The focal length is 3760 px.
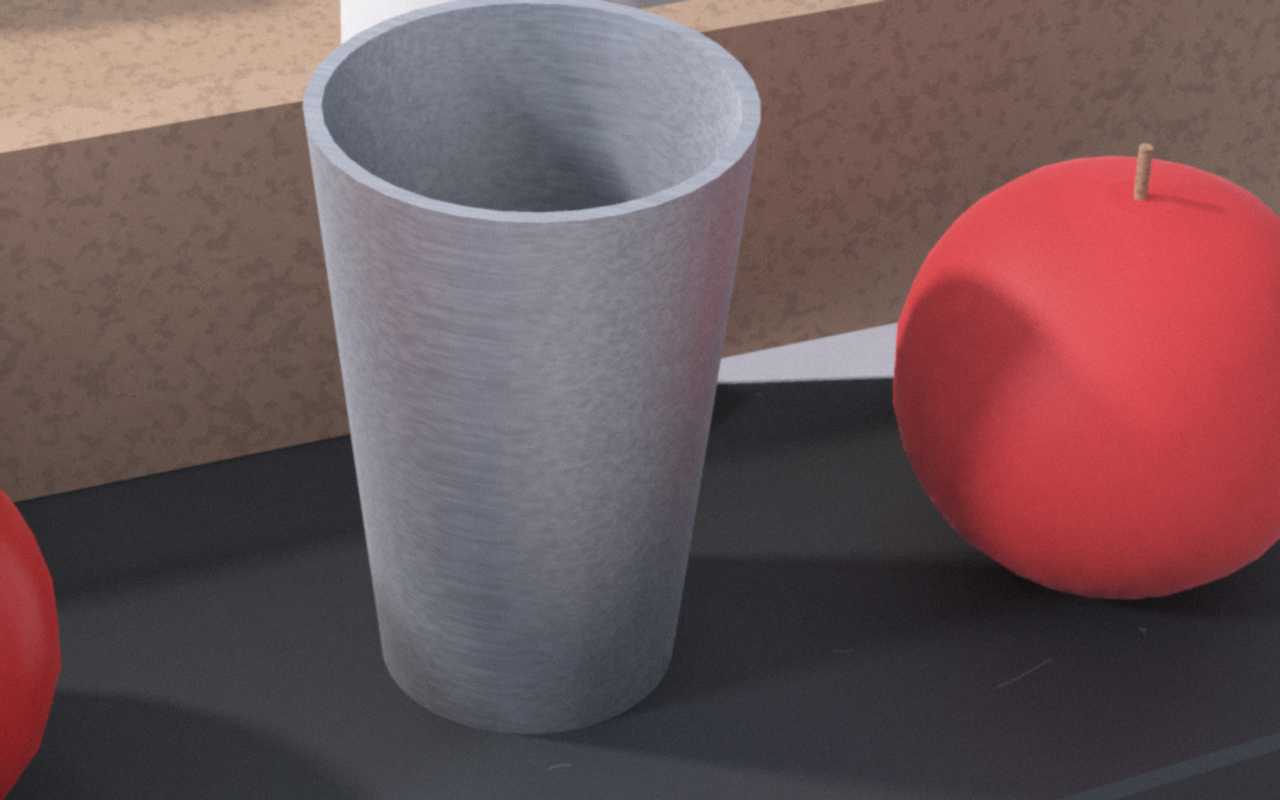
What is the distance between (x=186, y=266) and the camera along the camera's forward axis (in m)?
0.690

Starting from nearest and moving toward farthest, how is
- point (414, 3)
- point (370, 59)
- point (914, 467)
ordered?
point (370, 59)
point (914, 467)
point (414, 3)

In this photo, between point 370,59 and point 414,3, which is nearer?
point 370,59

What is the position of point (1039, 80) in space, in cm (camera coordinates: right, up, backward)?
(7.9, 6.3, -74.2)

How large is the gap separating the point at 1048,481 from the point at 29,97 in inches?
11.05

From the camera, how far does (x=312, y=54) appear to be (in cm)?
84.2

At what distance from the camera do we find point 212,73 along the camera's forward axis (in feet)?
2.736

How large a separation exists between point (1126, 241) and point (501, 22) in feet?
0.374

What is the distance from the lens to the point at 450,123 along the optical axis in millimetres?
646

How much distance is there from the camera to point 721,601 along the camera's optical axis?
684 mm

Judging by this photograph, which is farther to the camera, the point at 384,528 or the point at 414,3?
the point at 414,3

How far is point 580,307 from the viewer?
0.592 metres

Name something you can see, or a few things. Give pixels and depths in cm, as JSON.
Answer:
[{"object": "cup", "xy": [530, 336], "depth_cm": 59.5}]

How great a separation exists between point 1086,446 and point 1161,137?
13.7cm

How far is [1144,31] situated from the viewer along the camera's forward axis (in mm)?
746

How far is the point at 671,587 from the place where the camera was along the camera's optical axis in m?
0.650

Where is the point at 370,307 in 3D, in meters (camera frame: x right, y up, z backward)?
(-0.043, 0.015, -0.605)
